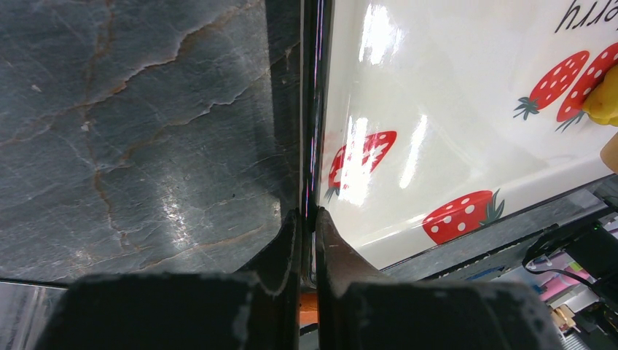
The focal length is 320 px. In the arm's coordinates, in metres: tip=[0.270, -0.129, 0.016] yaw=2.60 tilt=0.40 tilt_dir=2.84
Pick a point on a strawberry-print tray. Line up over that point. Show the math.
Strawberry-print tray: at (462, 136)
Going straight down, the gripper lands at: (301, 199)
Gap right in the image ≈ 0.092 m
Gap up in the image ≈ 0.013 m
Image right, in the arm's axes = (cos(yaw), sin(yaw)) = (cos(2.60), sin(2.60)) = (-0.857, 0.516)
Image up, in the arm's axes = (-sin(yaw), cos(yaw)) = (-0.516, -0.857)
Move = gap right × image right + gap up × image up = 0.092 × (-0.857, 0.516) + 0.013 × (-0.516, -0.857) = (-0.086, 0.036) m
Target = tip + move = (0.270, -0.129) + (-0.086, 0.036) = (0.184, -0.093) m
Distance to move = √((-0.086)² + 0.036²) = 0.093 m
Already lined up (within 0.02 m)? 0.093 ≥ 0.02, so no
